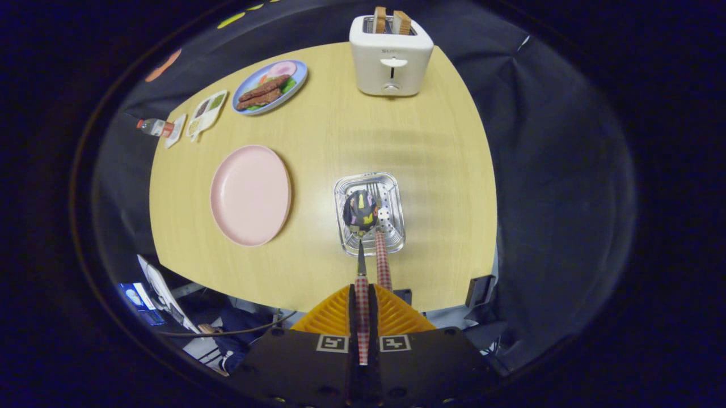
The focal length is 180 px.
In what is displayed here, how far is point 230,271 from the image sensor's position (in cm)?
31.8

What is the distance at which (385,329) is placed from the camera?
0.074 metres

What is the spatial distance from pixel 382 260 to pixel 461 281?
257 mm

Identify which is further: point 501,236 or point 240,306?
point 240,306

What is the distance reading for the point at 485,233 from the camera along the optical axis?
0.310m

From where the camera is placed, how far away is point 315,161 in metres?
0.311

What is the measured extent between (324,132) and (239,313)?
3.245ft

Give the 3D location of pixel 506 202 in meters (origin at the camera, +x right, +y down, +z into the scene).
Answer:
(0.522, -0.022, 0.545)

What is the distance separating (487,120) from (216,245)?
3.737 feet

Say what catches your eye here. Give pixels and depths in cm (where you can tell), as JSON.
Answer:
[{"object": "toaster", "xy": [390, 54]}, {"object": "plate", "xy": [250, 194], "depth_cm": 30.9}, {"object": "holder", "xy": [389, 215]}, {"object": "fork", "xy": [381, 249]}]

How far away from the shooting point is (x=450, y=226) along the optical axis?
0.311 metres

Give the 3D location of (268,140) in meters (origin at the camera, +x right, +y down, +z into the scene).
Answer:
(-0.205, -0.159, 0.311)

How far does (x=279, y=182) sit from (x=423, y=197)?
0.261m

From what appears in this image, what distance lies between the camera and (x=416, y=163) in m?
0.310

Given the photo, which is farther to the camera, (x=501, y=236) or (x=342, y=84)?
(x=501, y=236)

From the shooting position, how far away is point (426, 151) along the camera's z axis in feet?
1.013

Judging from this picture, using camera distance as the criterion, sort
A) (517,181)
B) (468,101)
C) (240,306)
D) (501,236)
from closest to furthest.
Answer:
(468,101), (517,181), (501,236), (240,306)

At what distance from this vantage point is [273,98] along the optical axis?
0.890 ft
